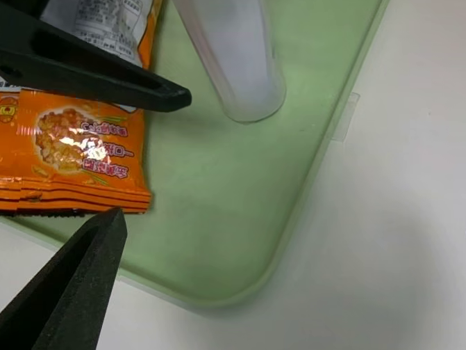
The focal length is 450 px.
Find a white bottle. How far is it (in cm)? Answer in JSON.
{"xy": [223, 17], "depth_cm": 17.7}
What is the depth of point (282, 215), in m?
0.23
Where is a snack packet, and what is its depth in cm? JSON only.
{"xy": [45, 158], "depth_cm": 22.7}
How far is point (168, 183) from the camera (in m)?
0.25
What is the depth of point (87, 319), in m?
0.09
